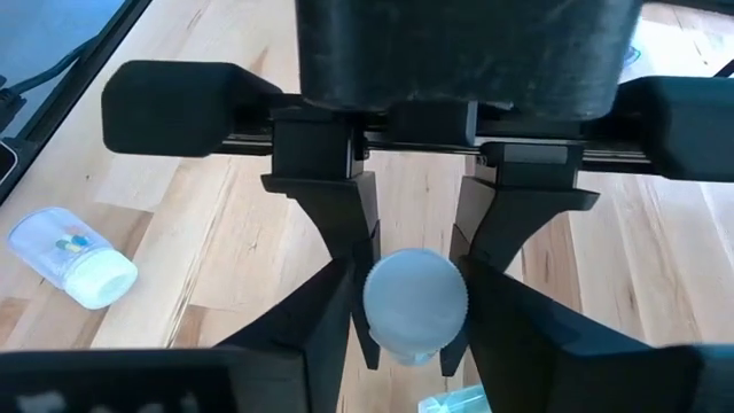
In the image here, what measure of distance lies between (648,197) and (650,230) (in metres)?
0.034

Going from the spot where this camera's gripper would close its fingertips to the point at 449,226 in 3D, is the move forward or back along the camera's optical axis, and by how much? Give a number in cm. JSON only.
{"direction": "forward", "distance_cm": 17.1}

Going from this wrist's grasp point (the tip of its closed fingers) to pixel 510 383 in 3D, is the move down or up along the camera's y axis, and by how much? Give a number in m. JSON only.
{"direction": "down", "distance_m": 0.017}

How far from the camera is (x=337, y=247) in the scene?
118 millimetres

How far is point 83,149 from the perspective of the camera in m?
0.269

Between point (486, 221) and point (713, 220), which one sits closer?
point (486, 221)

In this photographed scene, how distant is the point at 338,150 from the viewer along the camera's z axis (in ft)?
0.342

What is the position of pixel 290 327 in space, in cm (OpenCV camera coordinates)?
(-1.5, 2.1, 6.4)

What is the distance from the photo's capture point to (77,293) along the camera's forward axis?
0.203 metres

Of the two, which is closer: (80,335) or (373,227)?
(373,227)

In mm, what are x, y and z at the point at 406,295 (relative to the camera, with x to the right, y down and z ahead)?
(8, 22, 94)

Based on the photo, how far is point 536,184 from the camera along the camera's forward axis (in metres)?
0.113

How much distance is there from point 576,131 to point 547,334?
0.071 m

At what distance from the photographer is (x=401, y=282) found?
0.095 metres

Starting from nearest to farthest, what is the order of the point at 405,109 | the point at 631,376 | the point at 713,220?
the point at 631,376
the point at 405,109
the point at 713,220

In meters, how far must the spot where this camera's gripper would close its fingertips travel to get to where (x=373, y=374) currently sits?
0.141

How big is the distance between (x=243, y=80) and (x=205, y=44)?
28.8 centimetres

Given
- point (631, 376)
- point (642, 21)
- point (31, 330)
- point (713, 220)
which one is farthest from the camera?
point (642, 21)

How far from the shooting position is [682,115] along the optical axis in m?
0.095

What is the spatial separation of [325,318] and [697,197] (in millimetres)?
398

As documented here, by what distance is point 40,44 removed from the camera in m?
0.310

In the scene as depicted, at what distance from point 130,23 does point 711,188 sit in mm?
556

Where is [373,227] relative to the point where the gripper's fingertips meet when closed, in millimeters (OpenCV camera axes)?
(-11, -12, 15)

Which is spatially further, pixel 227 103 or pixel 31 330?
pixel 31 330

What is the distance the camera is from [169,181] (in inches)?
10.49

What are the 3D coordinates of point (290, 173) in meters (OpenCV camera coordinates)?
(-0.024, -0.009, 0.105)

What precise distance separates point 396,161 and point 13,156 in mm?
263
